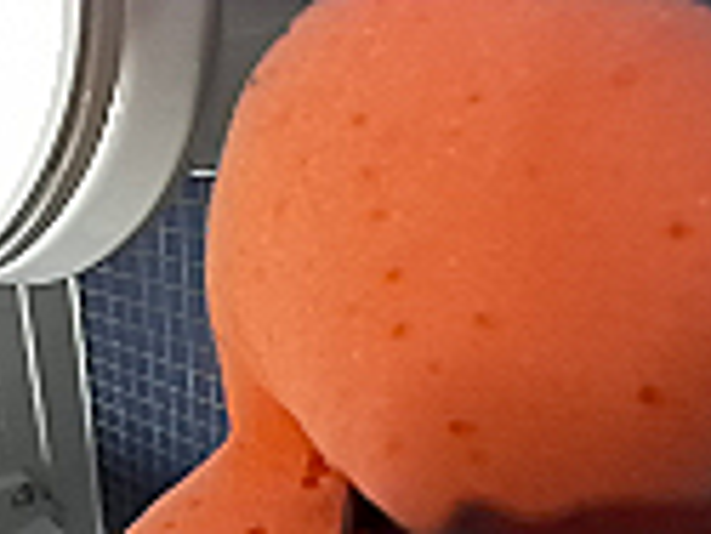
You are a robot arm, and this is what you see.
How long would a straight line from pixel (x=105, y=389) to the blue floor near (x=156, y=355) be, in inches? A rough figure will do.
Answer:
Approximately 8 in
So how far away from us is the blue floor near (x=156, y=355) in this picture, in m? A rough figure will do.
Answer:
Approximately 0.92 m
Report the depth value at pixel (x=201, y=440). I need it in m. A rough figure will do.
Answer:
Approximately 0.91 m
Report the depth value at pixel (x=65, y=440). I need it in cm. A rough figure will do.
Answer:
Approximately 101 cm
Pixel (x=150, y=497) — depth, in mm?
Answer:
Approximately 1014 mm
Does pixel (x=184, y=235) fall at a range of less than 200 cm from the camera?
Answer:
Yep
